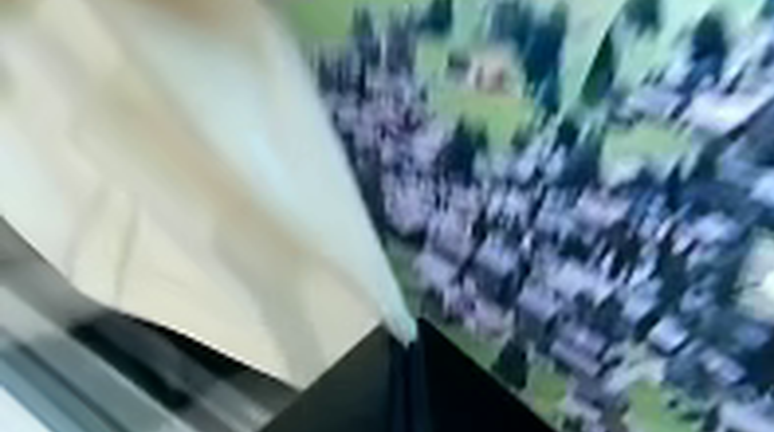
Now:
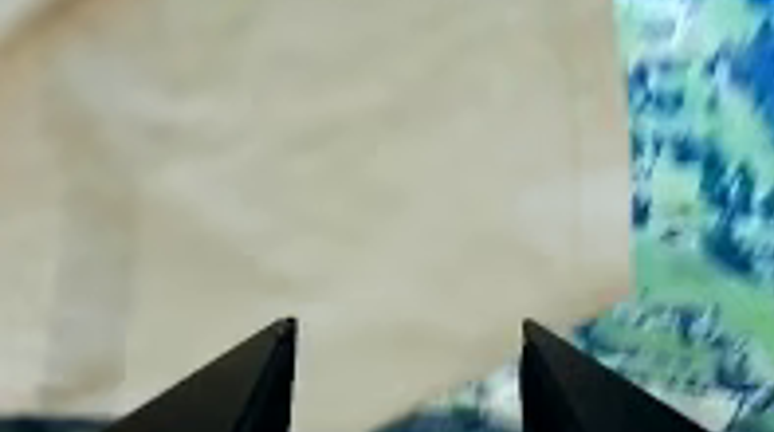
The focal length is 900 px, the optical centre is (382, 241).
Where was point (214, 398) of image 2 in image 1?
on the gripper
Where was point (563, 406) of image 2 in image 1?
on the gripper
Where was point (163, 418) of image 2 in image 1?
on the gripper
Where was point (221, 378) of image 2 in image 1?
on the gripper
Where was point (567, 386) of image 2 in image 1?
on the gripper
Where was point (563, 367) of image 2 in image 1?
on the gripper
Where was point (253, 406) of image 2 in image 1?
on the gripper
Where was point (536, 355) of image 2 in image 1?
on the gripper
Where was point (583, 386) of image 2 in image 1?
on the gripper
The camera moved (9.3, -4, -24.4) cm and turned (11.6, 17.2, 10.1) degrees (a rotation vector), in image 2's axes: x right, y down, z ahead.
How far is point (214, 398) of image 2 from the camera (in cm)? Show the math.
Match in image 1: it moves with the camera, so can't triangulate
Estimated depth: about 12.9 cm
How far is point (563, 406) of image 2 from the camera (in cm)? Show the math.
Match in image 1: it moves with the camera, so can't triangulate
Estimated depth: about 13.1 cm
